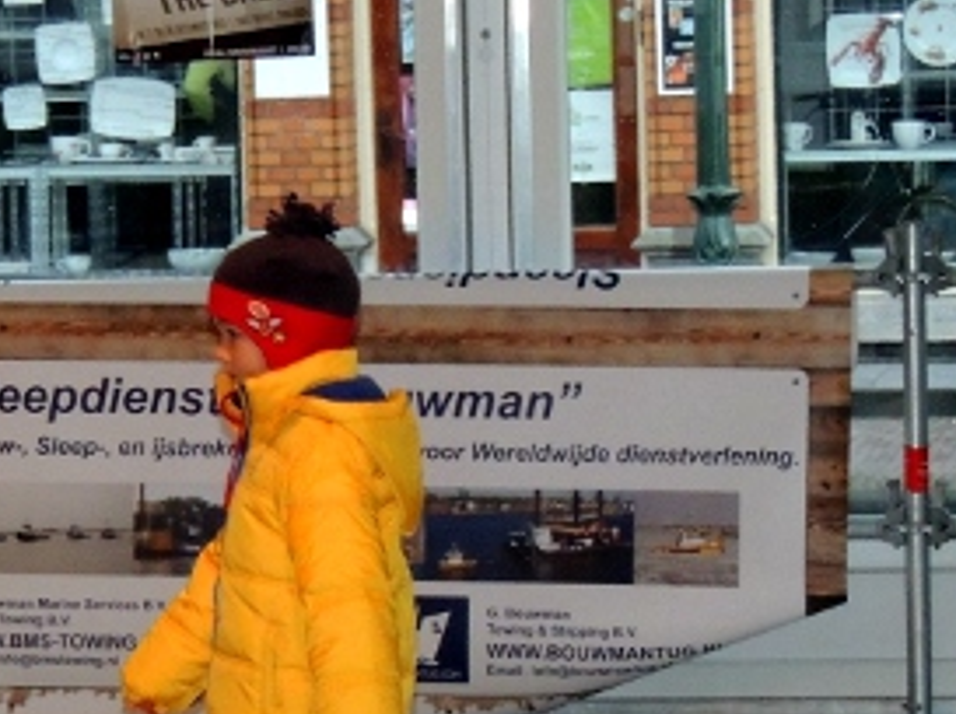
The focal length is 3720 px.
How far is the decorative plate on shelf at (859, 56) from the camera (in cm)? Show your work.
Endpoints: (825, 51), (902, 51)
Real size ~ 29.3 cm
Apparent size = 902 - 825 = 77 px
Depth = focal length * real size / apparent size = 3720 * 29.3 / 77 = 1415.5 cm
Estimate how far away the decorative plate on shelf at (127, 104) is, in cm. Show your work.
Endpoints: (88, 109), (176, 109)
Real size ~ 33.8 cm
Apparent size = 176 - 88 = 88 px
Depth = focal length * real size / apparent size = 3720 * 33.8 / 88 = 1428.8 cm
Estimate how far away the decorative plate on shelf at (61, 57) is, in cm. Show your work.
Endpoints: (65, 21), (65, 85)
Real size ~ 23.8 cm
Apparent size = 85 - 21 = 64 px
Depth = focal length * real size / apparent size = 3720 * 23.8 / 64 = 1383.4 cm
